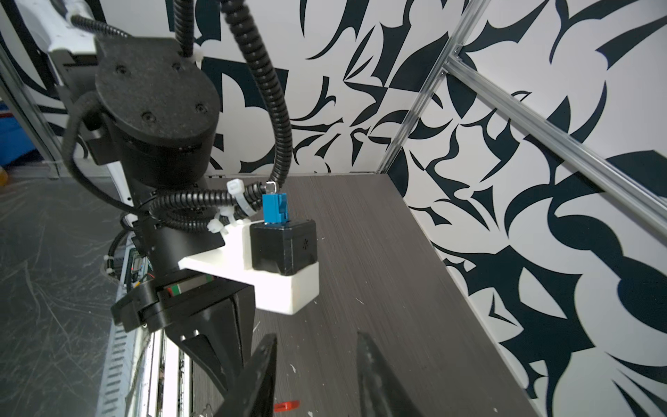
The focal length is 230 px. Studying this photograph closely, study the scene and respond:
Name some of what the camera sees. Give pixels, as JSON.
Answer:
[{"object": "red sleeve", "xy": [286, 406]}]

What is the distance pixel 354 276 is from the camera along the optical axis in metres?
0.627

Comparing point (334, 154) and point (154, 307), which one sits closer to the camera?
point (154, 307)

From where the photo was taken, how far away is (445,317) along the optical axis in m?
0.630

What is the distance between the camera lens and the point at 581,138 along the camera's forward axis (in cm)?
47.5

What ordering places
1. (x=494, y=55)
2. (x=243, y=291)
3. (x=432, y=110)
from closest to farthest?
(x=243, y=291), (x=494, y=55), (x=432, y=110)

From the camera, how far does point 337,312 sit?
55.5 cm

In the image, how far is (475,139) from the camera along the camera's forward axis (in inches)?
26.31

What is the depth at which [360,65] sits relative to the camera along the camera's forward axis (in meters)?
0.667

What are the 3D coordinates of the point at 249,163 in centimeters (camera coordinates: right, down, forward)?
(-23.7, -15.2, 80.1)

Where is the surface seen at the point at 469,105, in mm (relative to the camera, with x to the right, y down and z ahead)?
(440, -287, 677)

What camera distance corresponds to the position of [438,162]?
0.780 m

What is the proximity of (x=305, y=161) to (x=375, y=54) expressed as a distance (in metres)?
0.382

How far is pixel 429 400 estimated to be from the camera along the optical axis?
49.4 cm

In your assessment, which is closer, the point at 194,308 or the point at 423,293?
the point at 194,308

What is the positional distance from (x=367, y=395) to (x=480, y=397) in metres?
0.666

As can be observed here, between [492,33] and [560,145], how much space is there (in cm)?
33.3

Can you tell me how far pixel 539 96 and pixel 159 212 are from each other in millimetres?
756
